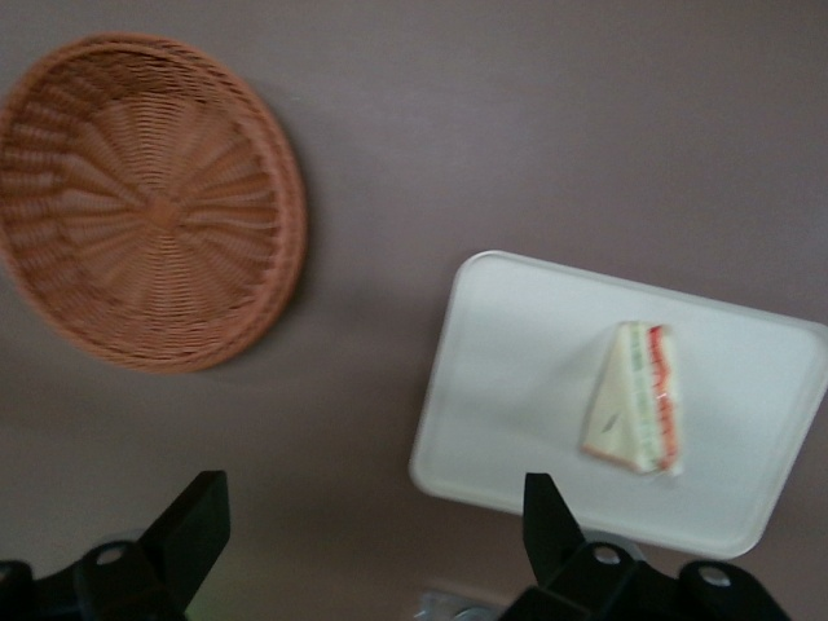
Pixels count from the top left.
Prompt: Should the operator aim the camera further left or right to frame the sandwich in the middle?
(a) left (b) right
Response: b

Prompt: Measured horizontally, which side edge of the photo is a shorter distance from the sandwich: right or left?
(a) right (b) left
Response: a

